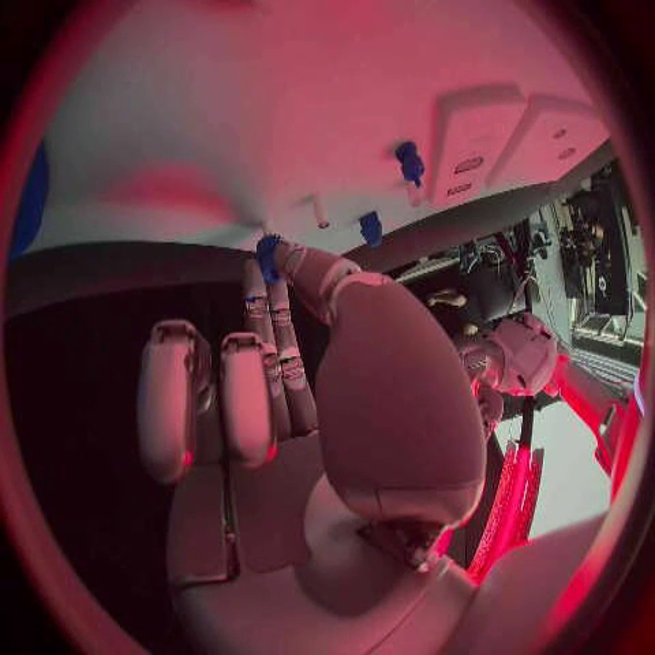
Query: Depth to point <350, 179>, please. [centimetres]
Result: 10.7 centimetres.
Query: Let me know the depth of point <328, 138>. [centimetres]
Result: 7.1 centimetres.
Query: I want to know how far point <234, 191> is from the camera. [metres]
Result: 0.083 metres.
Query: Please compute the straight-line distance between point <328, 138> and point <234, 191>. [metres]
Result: 0.054 metres.
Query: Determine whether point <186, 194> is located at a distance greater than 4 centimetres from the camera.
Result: Yep.
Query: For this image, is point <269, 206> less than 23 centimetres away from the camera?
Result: Yep.
